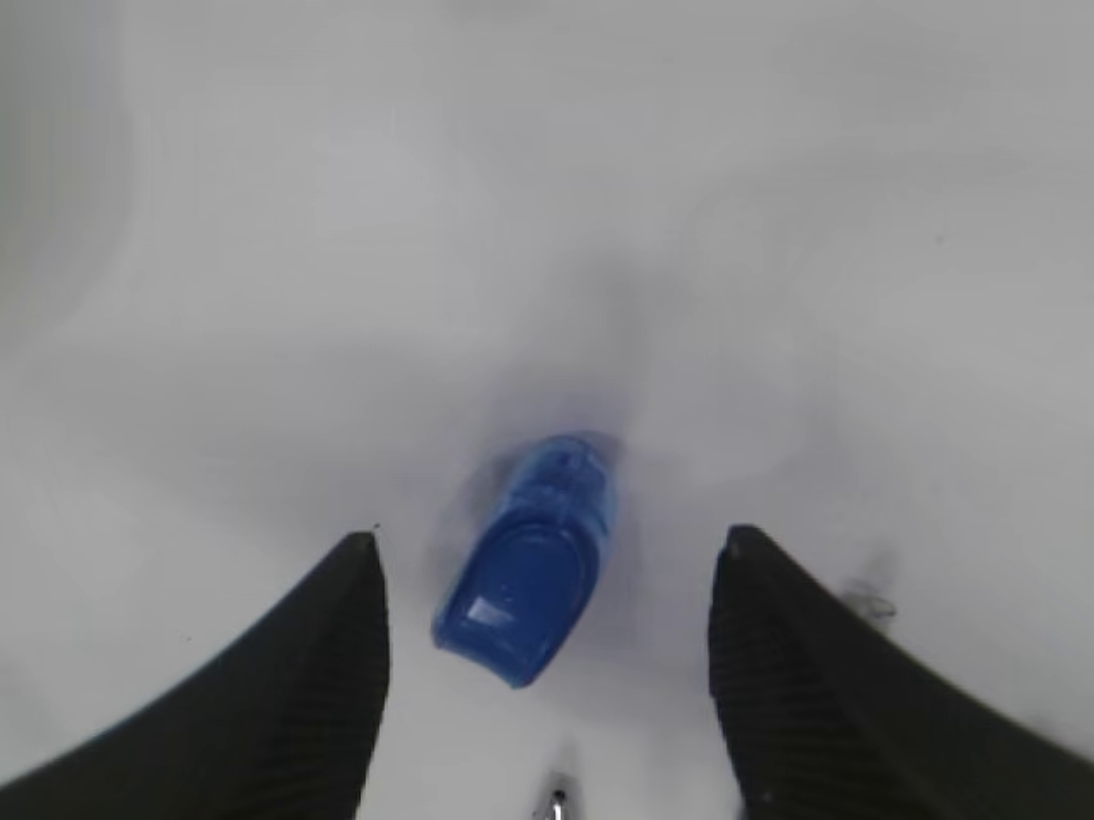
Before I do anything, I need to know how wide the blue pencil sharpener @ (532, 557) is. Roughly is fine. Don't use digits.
nineteen millimetres

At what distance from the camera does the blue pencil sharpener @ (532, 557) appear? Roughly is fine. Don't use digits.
one hundred twenty-five millimetres

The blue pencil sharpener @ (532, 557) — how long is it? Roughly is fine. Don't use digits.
forty-four millimetres

